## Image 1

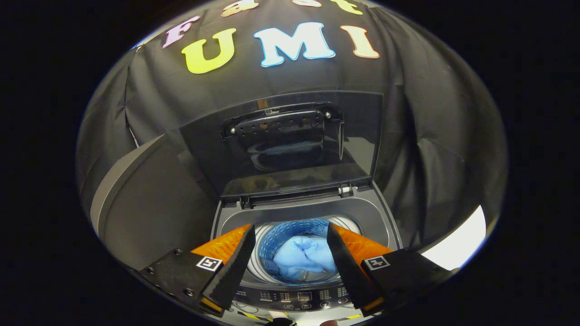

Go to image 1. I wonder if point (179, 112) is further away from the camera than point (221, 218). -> Yes.
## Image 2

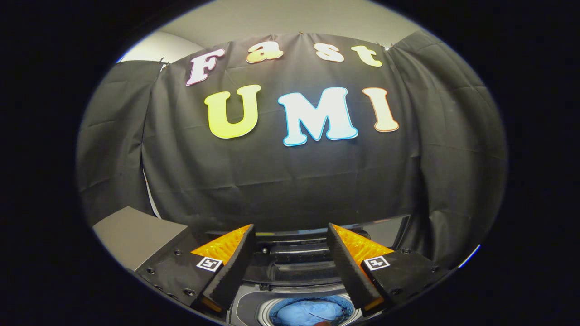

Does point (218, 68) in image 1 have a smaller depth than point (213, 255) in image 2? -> No.
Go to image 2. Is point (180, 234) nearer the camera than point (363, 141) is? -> Yes.
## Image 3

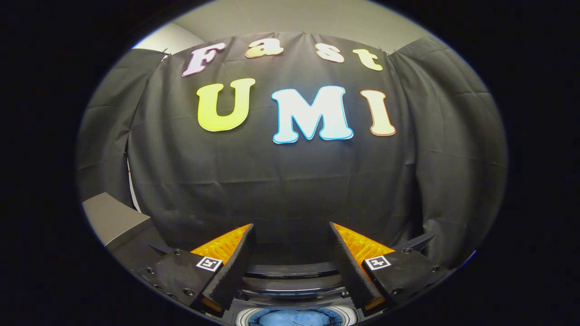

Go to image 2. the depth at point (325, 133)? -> 66.5 centimetres.
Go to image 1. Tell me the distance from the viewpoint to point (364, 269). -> 6.4 centimetres.
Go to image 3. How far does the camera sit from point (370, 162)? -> 65.1 centimetres.
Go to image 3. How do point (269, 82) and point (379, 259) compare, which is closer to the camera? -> Point (379, 259).
